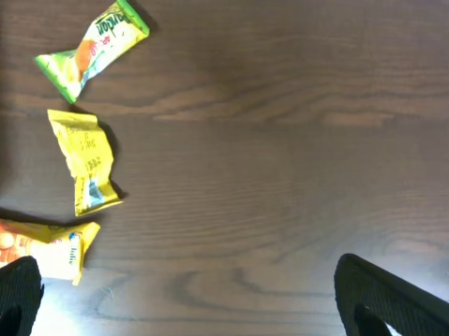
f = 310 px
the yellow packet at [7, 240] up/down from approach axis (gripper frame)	down: 11 centimeters
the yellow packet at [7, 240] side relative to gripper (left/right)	left
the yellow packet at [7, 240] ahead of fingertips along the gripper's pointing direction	15 centimeters
